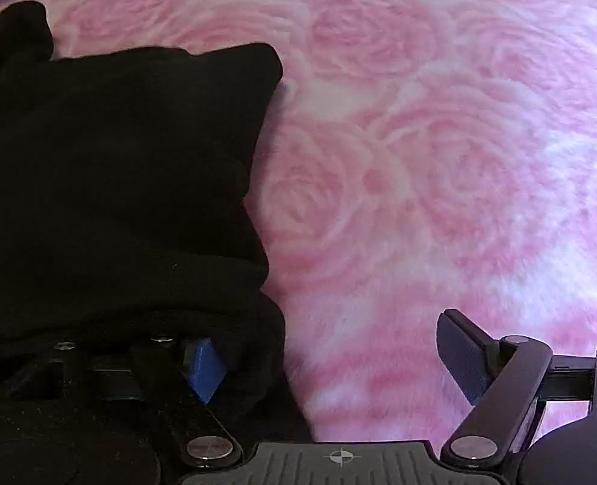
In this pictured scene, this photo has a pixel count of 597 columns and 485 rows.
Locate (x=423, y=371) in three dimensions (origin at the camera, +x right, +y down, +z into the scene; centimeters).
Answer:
(4.4, 4.7, 15.4)

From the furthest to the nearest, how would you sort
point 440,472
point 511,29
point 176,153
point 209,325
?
point 511,29 > point 176,153 > point 209,325 > point 440,472

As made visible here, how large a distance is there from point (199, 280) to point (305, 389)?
5.7cm

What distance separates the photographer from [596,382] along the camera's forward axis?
0.071 meters

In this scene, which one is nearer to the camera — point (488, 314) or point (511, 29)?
point (488, 314)

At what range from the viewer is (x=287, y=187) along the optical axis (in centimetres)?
19.8

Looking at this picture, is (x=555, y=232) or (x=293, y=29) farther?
(x=293, y=29)

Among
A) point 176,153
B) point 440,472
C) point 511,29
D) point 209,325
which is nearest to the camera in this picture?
point 440,472

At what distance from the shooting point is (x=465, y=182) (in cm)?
19.3

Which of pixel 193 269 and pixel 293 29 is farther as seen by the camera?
pixel 293 29

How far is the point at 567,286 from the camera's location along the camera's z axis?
6.46 inches

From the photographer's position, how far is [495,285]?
0.168 m

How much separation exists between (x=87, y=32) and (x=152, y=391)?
0.297 meters

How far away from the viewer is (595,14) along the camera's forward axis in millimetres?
265

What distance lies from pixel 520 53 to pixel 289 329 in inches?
8.57

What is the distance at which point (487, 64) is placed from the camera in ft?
0.766

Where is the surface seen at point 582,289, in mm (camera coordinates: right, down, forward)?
(119, 21, 163)

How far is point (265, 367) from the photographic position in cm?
12.8

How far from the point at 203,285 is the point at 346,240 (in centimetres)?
7.6

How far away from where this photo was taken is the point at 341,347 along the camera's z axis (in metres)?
0.162

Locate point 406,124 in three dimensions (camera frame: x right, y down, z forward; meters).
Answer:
(0.053, -0.058, 0.212)

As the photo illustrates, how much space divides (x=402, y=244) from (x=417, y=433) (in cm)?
7.6

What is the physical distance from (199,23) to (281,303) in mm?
202
